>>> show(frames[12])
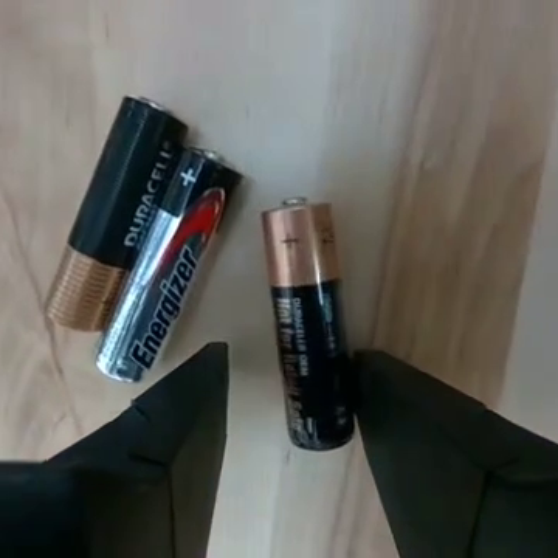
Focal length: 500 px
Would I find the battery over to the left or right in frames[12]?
left

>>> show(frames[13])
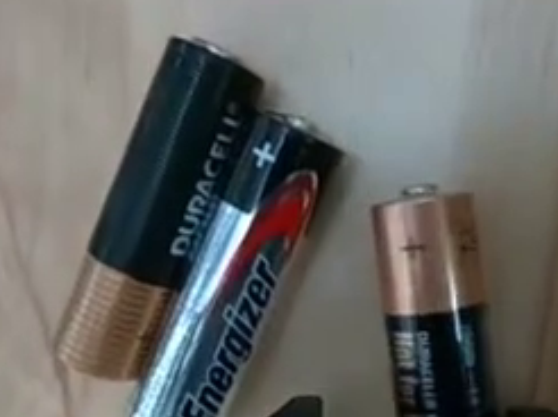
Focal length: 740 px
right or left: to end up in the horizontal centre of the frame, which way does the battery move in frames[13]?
right

